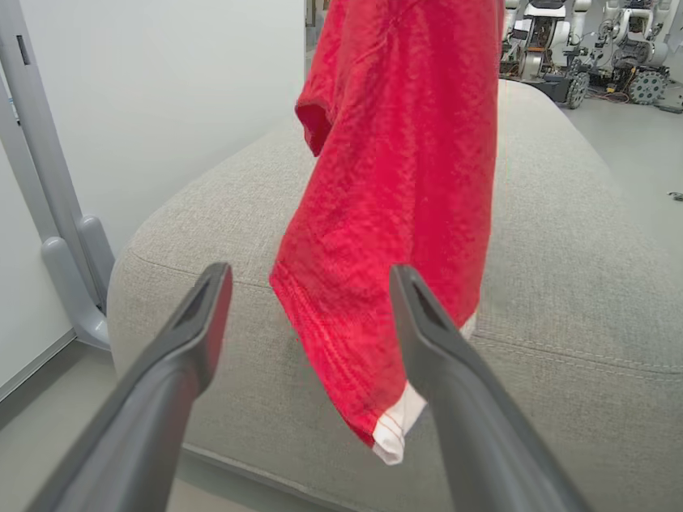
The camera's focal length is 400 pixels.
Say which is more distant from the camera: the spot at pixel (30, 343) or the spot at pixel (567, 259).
spot at pixel (30, 343)
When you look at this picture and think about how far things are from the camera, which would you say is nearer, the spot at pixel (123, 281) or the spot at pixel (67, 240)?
spot at pixel (123, 281)
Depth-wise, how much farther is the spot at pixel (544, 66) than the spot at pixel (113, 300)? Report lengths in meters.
2.313
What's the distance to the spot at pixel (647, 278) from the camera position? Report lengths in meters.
0.330
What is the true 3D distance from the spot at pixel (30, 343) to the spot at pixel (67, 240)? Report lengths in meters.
0.174
